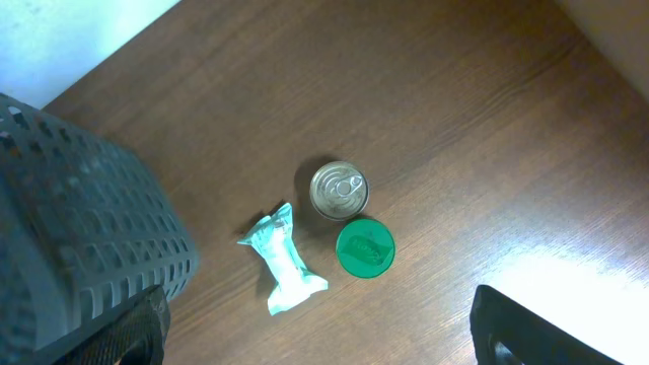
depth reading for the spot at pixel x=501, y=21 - 45 cm
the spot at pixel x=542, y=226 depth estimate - 42 cm
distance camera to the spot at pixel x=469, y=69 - 45 cm
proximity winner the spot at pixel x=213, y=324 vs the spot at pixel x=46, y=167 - the spot at pixel x=46, y=167
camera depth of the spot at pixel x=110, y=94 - 51 cm
